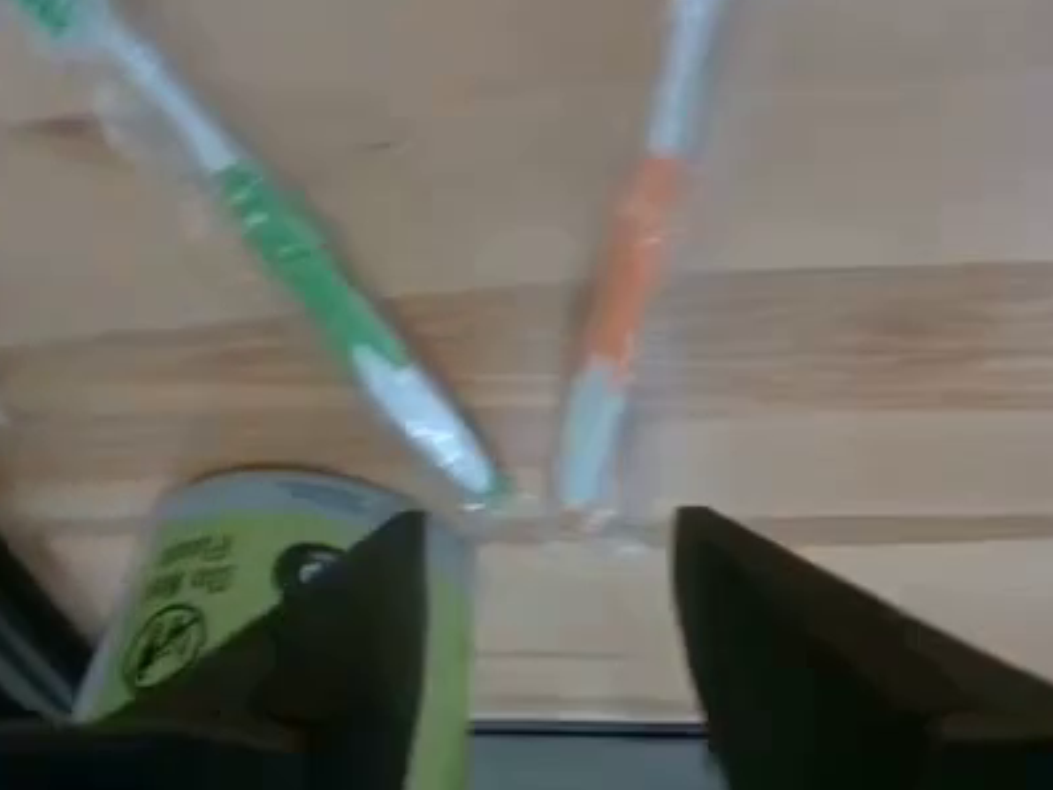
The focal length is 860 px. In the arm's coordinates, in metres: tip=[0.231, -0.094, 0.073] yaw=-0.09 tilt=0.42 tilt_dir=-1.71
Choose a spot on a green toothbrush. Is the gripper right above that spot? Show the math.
Green toothbrush: pixel (221, 178)
Going straight down, the gripper lands at: (540, 181)
Offset right in the image ≈ -0.065 m
Offset up in the image ≈ -0.002 m
Image right, in the arm's axes = (cos(yaw), sin(yaw)) = (cos(-0.09), sin(-0.09)) = (0.996, -0.090)
Image up, in the arm's axes = (-sin(yaw), cos(yaw)) = (0.090, 0.996)
Move = offset right × image right + offset up × image up = -0.065 × (0.996, -0.090) + (-0.002) × (0.090, 0.996) = (-0.065, 0.004) m
Target = tip + move = (0.231, -0.094) + (-0.065, 0.004) = (0.166, -0.090) m
Length of the move = √((-0.065)² + 0.004²) = 0.065 m
Lined up (within 0.02 m)? 0.065 ≥ 0.02, so no
